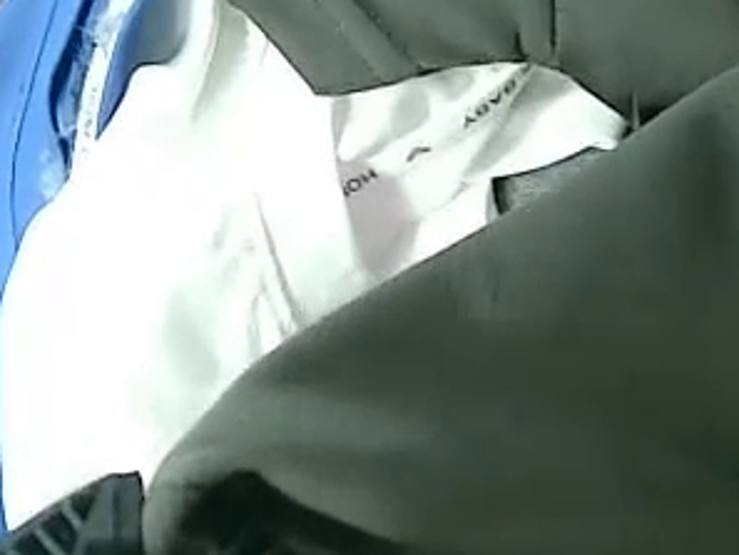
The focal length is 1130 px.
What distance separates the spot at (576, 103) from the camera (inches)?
Somewhere near 8.6 inches.
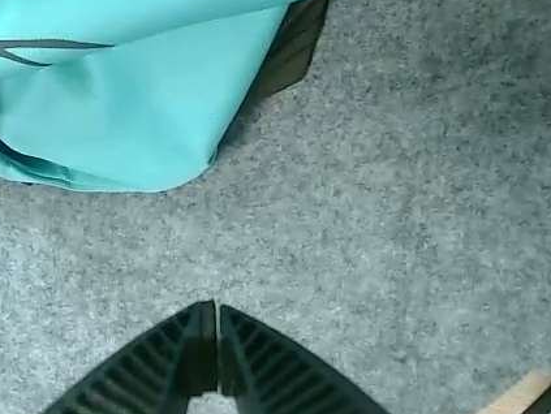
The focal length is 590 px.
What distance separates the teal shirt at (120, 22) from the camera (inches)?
Somewhere near 7.3 inches.
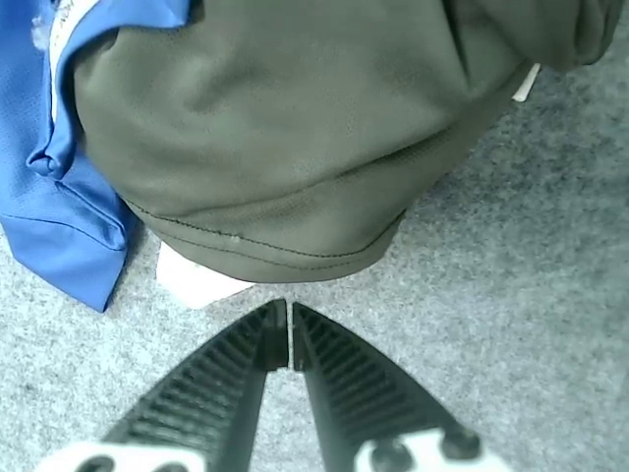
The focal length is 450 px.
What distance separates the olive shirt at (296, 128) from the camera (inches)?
Somewhere near 5.6 inches.
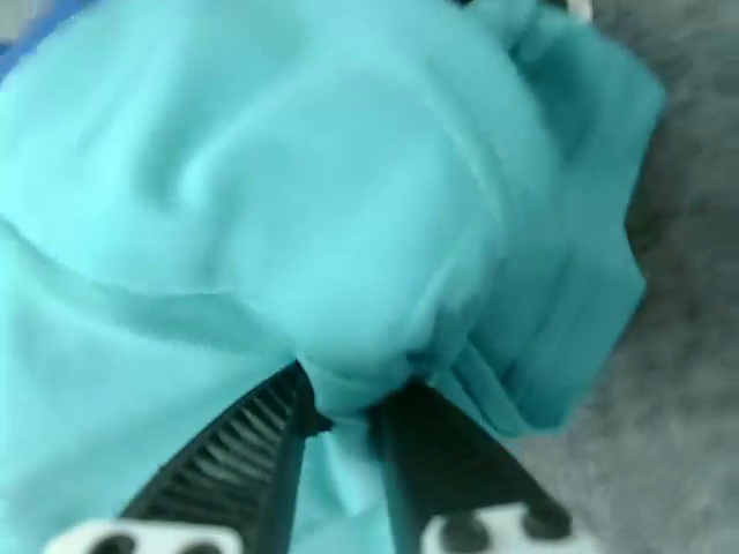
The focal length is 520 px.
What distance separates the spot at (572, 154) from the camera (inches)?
Somewhere near 5.1 inches.
